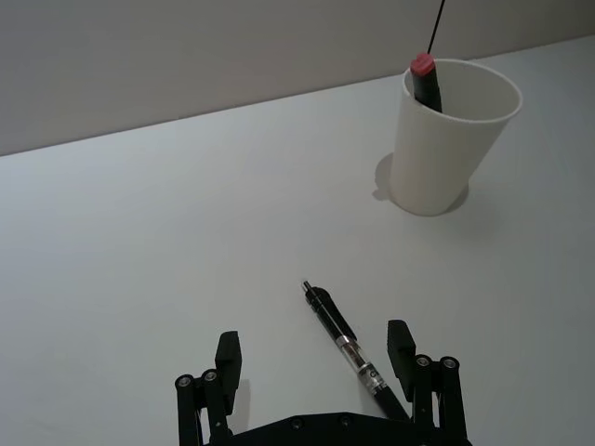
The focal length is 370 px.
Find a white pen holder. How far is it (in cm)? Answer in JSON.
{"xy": [452, 140], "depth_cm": 26.2}
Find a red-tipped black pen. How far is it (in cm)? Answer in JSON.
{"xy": [429, 81], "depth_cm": 24.1}
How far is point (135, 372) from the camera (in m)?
0.25
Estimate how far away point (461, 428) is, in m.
0.13
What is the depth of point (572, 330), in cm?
28.0
